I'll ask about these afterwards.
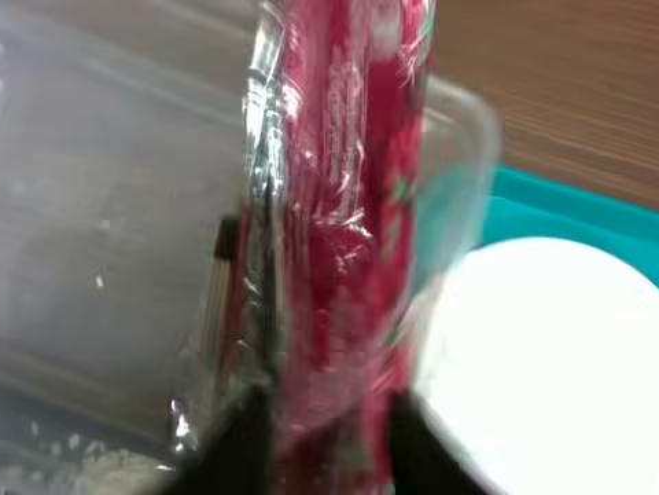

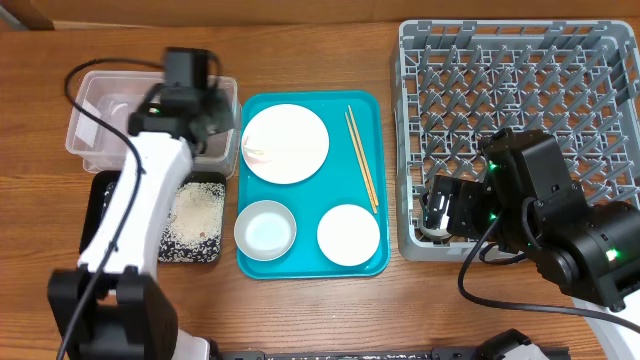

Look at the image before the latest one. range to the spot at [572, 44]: 296 mm
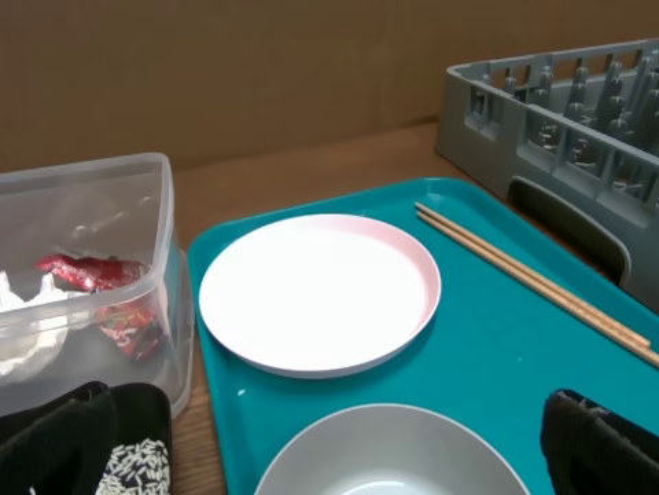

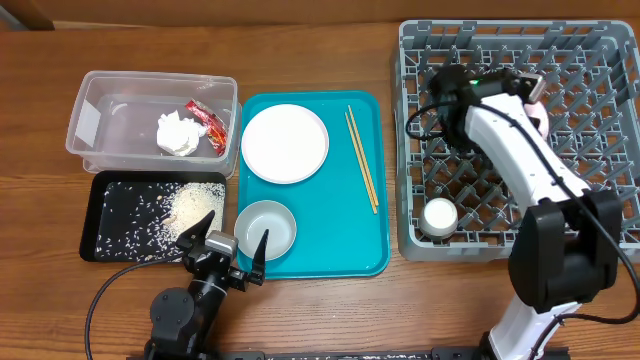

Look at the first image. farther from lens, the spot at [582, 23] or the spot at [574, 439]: the spot at [582, 23]
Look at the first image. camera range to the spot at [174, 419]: 242 mm
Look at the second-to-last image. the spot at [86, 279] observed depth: 336 mm
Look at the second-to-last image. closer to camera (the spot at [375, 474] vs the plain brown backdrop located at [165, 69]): the spot at [375, 474]
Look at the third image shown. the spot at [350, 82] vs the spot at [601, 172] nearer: the spot at [601, 172]
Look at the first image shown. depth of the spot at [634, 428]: 255 mm
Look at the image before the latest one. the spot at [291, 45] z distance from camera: 557 mm
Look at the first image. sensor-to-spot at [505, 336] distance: 259 mm
